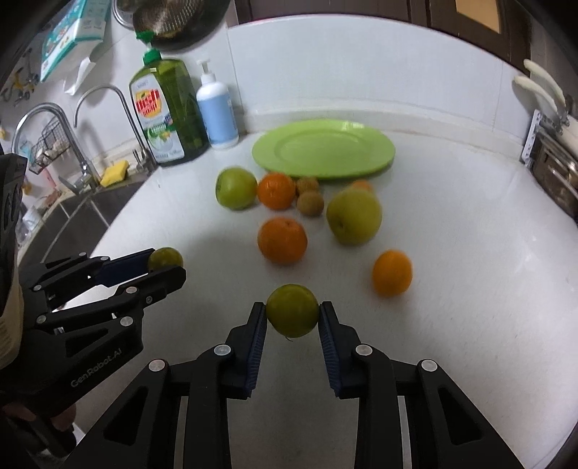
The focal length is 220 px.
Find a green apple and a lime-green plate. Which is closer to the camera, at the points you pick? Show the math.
Green apple: at (354, 212), depth ≈ 17.5 cm
Lime-green plate: at (324, 149), depth ≈ 32.6 cm
Comparison: 17.5 < 32.6
Closer to the camera: green apple
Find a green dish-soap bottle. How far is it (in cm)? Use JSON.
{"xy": [165, 105], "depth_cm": 27.7}
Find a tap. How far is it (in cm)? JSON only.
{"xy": [145, 162], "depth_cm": 38.9}
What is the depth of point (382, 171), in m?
0.281
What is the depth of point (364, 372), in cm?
6.8
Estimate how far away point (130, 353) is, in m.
0.069
